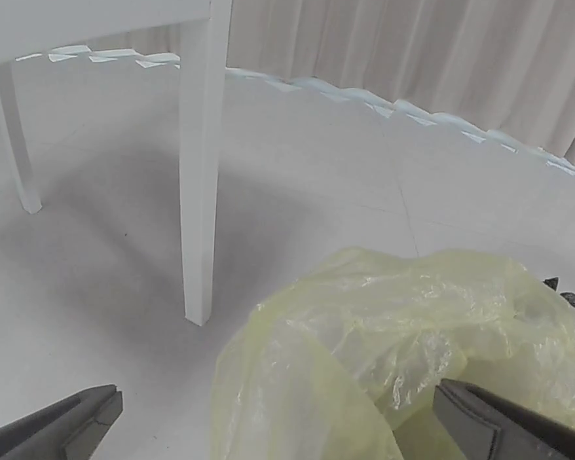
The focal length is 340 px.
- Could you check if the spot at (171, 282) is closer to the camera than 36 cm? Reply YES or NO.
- NO
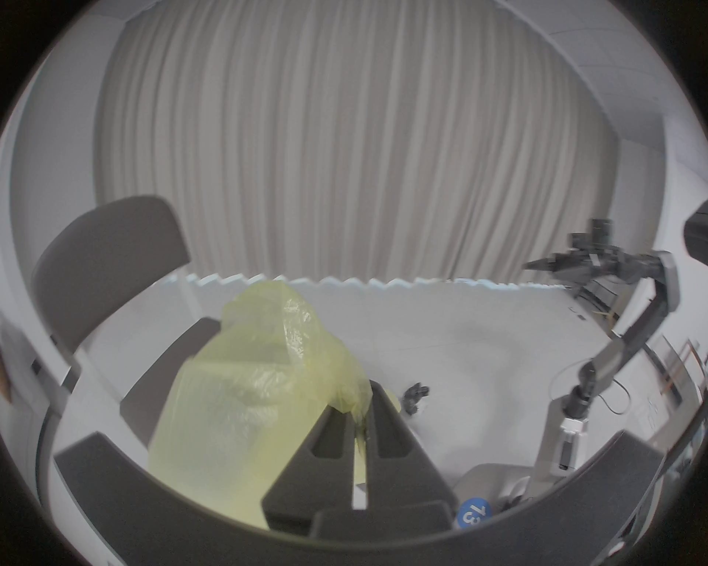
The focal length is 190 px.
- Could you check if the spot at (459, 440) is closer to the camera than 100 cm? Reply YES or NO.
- YES
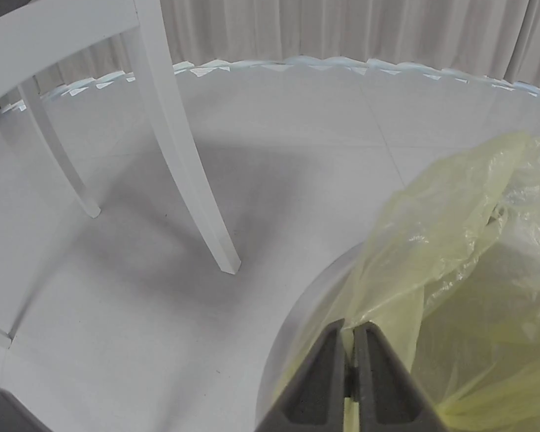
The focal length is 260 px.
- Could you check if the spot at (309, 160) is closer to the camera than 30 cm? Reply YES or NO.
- NO
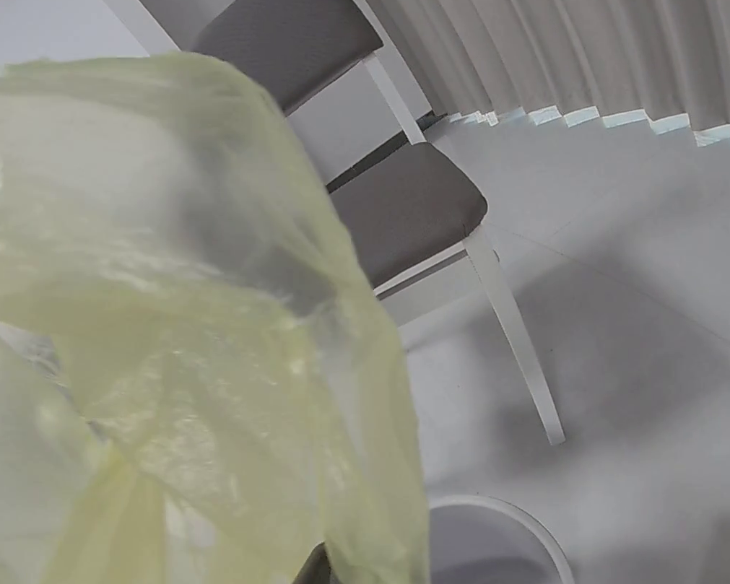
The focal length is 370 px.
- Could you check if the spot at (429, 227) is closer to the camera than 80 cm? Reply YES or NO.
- YES
